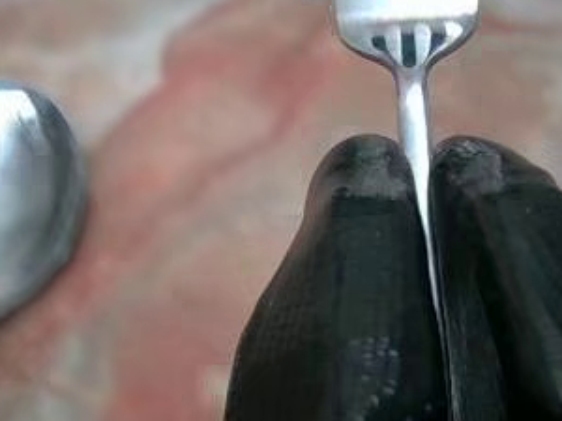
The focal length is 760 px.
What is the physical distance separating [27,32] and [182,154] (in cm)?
7.8

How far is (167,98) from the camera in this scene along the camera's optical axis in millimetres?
206

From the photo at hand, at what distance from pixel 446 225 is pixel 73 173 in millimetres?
120

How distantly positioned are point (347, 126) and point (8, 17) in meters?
0.117

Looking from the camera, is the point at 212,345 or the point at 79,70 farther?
the point at 79,70

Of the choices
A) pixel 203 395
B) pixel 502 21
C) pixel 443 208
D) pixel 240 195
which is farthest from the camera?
pixel 502 21

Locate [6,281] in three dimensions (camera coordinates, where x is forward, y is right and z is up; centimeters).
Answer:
(15.2, -5.4, -1.4)

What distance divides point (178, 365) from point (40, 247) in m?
0.039

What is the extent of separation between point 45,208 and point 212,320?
0.045 meters

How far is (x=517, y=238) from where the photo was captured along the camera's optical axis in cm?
6.7

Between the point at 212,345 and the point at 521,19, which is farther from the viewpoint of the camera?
the point at 521,19

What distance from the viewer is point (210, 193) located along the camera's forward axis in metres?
0.179

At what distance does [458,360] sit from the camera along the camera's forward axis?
0.069 metres

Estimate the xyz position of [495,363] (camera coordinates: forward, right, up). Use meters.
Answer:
(0.062, 0.018, -0.013)

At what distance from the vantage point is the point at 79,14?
23.7cm

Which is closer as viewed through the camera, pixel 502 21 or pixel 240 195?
pixel 240 195

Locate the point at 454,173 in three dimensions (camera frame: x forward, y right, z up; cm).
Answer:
(8.2, 1.9, 0.4)

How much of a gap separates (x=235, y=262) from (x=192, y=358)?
0.024 metres

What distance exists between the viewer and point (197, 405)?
14.2cm

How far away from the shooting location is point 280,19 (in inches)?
9.14

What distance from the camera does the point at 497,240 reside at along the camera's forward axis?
0.068 m

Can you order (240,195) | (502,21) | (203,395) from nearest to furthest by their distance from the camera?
(203,395) → (240,195) → (502,21)

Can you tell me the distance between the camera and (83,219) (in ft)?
0.570
